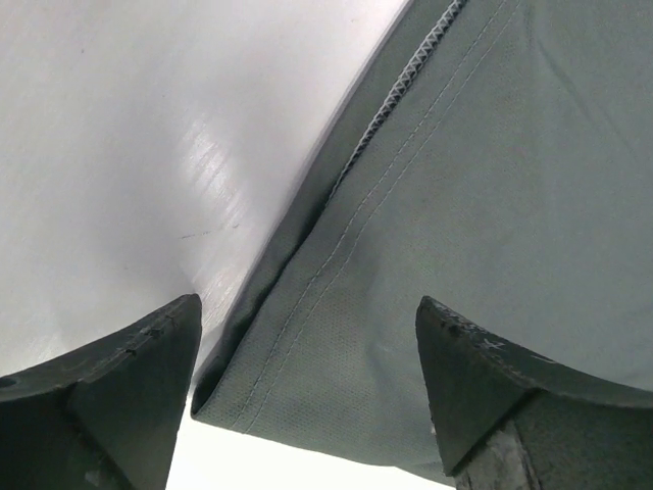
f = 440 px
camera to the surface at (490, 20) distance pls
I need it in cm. 16.4 cm
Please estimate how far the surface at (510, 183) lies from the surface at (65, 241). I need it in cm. 17.2 cm
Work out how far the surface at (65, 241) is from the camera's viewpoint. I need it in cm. 12.7 cm
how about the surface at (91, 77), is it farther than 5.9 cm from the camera yes
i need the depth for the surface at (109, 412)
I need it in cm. 8.2 cm
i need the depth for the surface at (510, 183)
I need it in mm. 192 mm
